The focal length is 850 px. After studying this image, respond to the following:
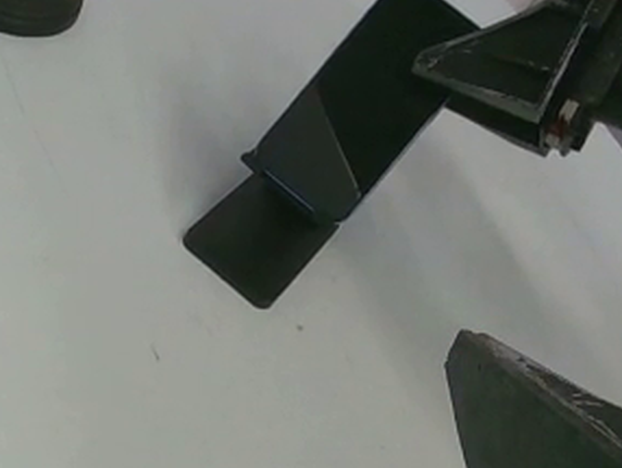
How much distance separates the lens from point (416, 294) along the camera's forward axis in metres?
0.614

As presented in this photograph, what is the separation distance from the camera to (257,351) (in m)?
0.504

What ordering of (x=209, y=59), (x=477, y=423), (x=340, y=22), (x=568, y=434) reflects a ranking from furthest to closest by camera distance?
(x=340, y=22), (x=209, y=59), (x=477, y=423), (x=568, y=434)

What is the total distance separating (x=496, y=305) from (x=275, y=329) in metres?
0.208

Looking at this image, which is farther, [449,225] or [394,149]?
[449,225]

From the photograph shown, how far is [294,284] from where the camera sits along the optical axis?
0.557 metres

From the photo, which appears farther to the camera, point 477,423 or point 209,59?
point 209,59

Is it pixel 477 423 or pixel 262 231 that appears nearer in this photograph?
pixel 477 423

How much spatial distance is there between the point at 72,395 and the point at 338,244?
0.797 feet

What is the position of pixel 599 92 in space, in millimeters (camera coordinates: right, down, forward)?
(150, -74, 467)

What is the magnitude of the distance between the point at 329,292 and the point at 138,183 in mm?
145

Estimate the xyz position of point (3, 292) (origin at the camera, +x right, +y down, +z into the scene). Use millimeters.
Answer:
(-164, 31, 438)

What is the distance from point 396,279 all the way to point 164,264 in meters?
0.182

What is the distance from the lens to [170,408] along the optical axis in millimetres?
448

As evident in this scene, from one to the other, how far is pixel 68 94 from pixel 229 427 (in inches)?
10.05

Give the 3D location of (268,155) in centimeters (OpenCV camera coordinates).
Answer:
(-2.7, -4.7, 51.8)

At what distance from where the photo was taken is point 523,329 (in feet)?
2.132

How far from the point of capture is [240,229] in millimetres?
545

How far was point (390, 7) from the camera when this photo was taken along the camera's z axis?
51.6cm

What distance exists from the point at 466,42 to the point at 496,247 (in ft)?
0.813

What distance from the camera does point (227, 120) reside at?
63.3cm

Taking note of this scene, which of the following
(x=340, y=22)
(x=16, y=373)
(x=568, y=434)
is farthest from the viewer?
(x=340, y=22)

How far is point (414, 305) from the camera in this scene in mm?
605
